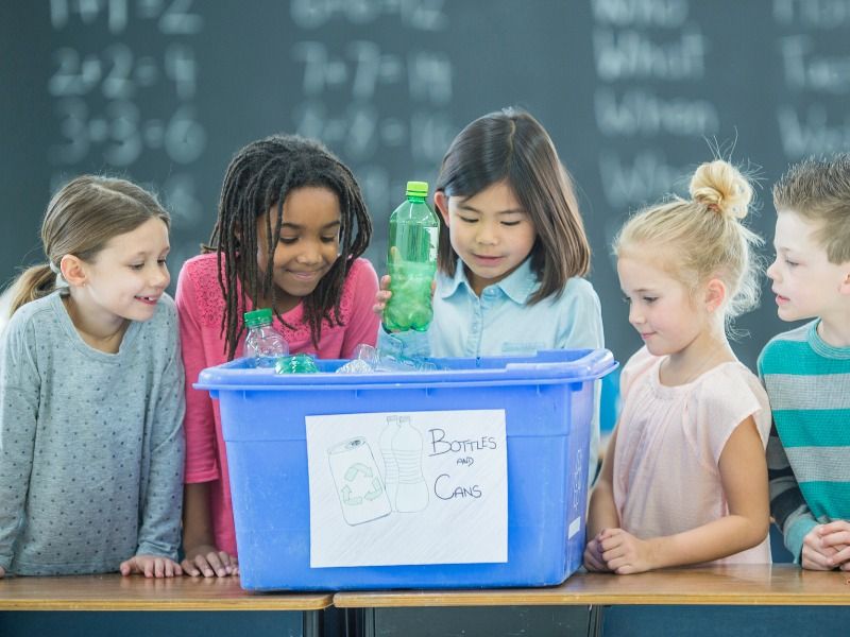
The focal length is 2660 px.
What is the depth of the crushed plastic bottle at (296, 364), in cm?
386.4
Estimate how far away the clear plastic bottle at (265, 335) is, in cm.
412.8
